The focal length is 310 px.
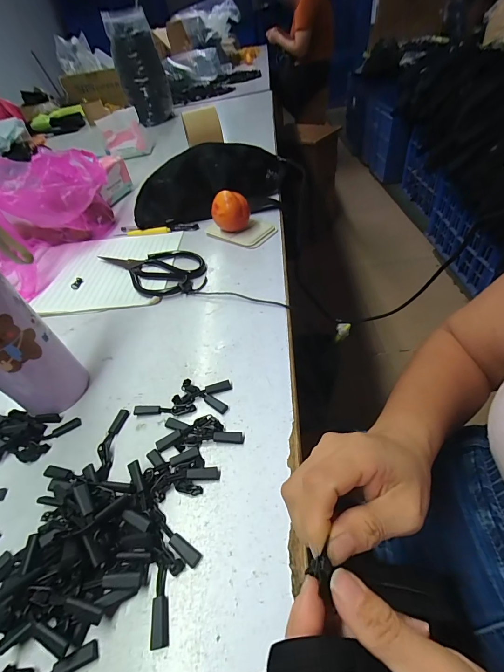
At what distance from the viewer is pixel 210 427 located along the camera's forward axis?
0.884 feet

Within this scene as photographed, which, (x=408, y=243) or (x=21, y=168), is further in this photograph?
(x=408, y=243)

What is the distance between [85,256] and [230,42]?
2537 millimetres

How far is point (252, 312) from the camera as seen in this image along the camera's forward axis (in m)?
0.368

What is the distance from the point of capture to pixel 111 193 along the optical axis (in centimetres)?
65.2

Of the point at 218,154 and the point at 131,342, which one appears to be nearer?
the point at 131,342

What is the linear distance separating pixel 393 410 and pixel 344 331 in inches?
14.04

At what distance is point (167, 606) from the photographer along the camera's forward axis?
0.194 metres

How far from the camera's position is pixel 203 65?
170.6 centimetres

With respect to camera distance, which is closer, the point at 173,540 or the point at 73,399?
the point at 173,540

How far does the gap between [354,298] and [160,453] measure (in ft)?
5.389

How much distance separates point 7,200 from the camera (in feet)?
1.407

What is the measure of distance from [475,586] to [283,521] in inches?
6.07

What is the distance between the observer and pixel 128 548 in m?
0.209

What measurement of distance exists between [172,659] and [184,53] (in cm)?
233.5

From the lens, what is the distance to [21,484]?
0.263m

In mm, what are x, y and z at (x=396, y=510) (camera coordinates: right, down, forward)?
(80, 96, 173)

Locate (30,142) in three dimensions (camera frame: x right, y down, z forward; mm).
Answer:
(-797, -698, 1129)

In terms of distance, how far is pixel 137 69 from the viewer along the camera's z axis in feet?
3.376

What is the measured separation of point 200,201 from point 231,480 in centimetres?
45.8

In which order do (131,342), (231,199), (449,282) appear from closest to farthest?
(131,342), (231,199), (449,282)

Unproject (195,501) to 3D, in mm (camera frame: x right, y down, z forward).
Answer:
(-42, 124, 235)

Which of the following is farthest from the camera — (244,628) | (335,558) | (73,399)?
(73,399)
